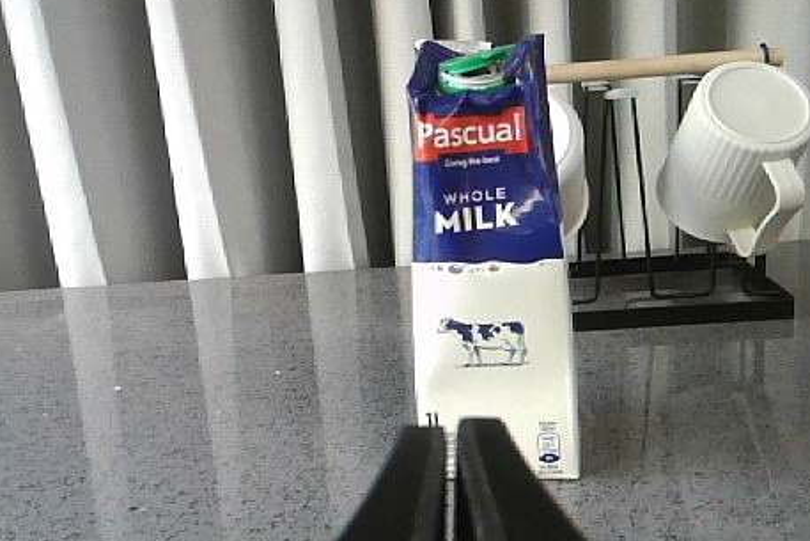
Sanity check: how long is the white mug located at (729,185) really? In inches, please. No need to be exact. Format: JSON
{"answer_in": 5}
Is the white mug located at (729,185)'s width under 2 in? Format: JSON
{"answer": false}
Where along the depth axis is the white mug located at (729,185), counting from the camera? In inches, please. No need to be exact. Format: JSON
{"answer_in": 22}
